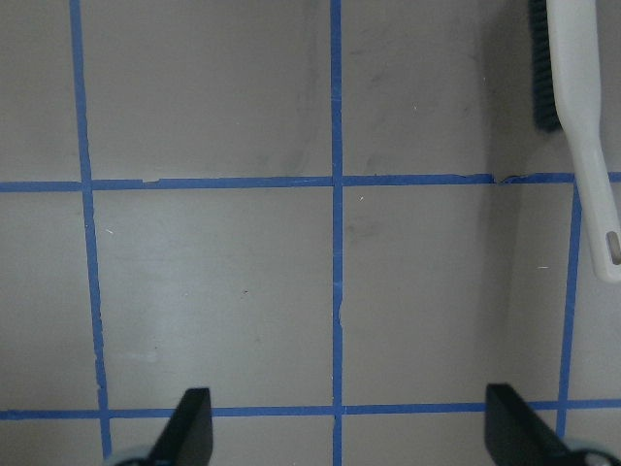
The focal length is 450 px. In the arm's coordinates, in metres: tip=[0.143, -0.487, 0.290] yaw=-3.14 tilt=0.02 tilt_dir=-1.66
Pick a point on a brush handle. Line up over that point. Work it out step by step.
Brush handle: at (572, 18)
Spot straight below the gripper: (325, 269)
Gap right in the image: about 0.207 m
Gap up in the image: about 0.217 m
Image right, in the arm's axes = (cos(yaw), sin(yaw)) = (cos(-3.14), sin(-3.14)) = (-1.000, -0.002)
Image up, in the arm's axes = (-sin(yaw), cos(yaw)) = (0.002, -1.000)
Move = gap right * image right + gap up * image up = 0.207 * (-1.000, -0.002) + 0.217 * (0.002, -1.000) = (-0.207, -0.217) m
Goal = tip + move = (0.143, -0.487) + (-0.207, -0.217) = (-0.064, -0.704) m
Length of the move = sqrt((-0.207)^2 + (-0.217)^2) = 0.300 m
Lined up before the move (within 0.02 m)? 0.300 >= 0.02, so no
